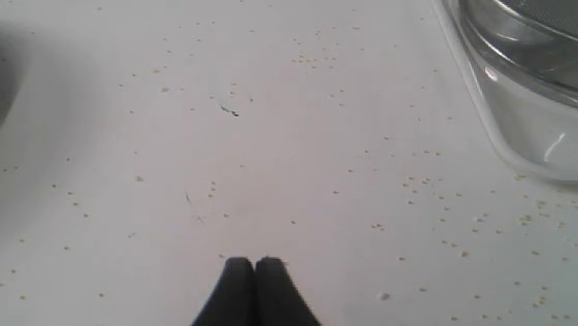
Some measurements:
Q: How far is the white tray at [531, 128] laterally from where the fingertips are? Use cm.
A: 16.4 right
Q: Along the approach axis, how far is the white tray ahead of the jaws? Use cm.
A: 18.5
